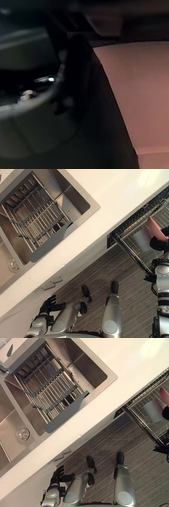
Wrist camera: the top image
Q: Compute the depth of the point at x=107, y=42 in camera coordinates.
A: The point at x=107, y=42 sits 6.8 cm from the camera.
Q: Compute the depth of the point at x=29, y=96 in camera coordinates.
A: The point at x=29, y=96 sits 5.2 cm from the camera.
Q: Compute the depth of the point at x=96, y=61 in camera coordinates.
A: The point at x=96, y=61 sits 5.9 cm from the camera.
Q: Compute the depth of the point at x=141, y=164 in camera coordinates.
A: The point at x=141, y=164 sits 10.3 cm from the camera.
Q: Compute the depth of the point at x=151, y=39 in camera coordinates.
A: The point at x=151, y=39 sits 6.7 cm from the camera.
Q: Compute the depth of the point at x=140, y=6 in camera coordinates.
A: The point at x=140, y=6 sits 5.2 cm from the camera.
